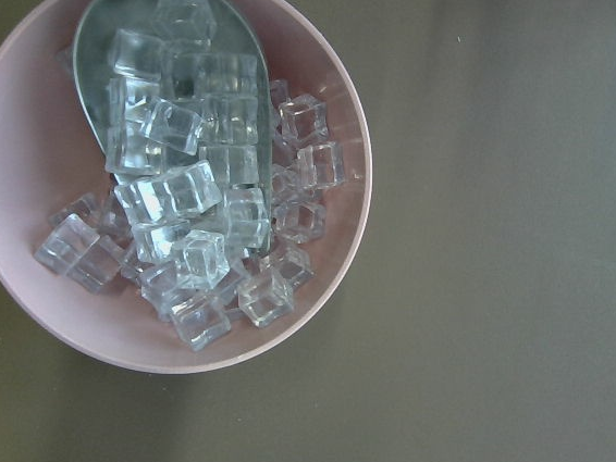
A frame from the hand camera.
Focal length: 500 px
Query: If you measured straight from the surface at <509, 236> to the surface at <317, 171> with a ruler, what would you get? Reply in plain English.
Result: Measured in 3D, the distance from the surface at <509, 236> to the surface at <317, 171> is 0.146 metres.
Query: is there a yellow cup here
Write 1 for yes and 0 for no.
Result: 0
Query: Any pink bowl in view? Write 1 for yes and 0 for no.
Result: 1
